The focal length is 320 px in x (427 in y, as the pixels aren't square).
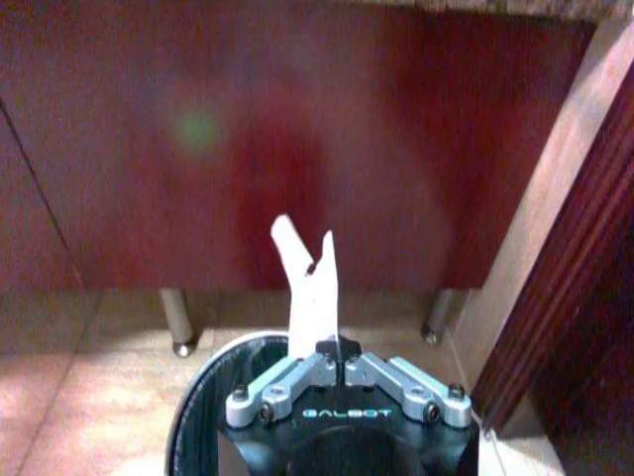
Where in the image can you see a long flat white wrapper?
(311,290)

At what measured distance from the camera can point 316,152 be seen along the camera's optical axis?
47.7 cm

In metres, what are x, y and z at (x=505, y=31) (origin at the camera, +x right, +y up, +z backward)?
(0.242, 0.206, -0.415)

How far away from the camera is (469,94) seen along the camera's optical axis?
1.485ft

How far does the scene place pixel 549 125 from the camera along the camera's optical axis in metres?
0.485

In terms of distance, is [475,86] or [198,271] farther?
[198,271]

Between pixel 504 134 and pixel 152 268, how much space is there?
1.952 feet

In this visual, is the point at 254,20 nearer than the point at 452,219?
Yes

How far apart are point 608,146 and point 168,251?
25.11 inches

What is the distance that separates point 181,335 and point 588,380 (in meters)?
0.773

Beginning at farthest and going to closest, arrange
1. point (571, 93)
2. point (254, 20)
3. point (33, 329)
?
point (33, 329)
point (571, 93)
point (254, 20)

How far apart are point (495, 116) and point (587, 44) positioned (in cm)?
12.5

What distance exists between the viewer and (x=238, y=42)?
15.68 inches

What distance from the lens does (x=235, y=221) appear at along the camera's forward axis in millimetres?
523

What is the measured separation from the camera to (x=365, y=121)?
1.510 ft

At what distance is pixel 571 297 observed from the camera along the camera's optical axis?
18.28 inches

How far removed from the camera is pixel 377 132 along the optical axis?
470 mm

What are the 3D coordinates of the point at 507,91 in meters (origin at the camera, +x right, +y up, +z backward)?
(0.268, 0.162, -0.455)
